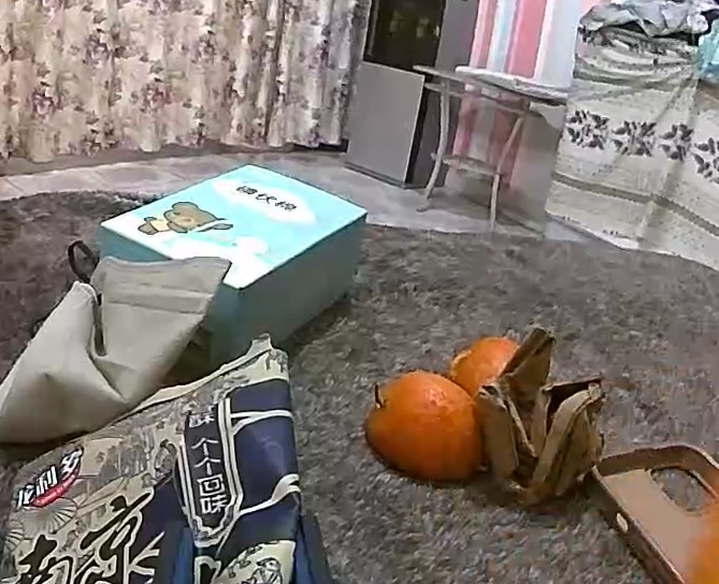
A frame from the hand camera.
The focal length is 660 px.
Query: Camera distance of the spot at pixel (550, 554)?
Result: 204 mm
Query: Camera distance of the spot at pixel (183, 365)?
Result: 231 mm
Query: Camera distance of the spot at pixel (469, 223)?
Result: 2516 mm
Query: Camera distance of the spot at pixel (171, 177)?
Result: 2338 mm
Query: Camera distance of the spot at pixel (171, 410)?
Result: 138 mm
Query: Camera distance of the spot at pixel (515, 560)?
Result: 198 mm
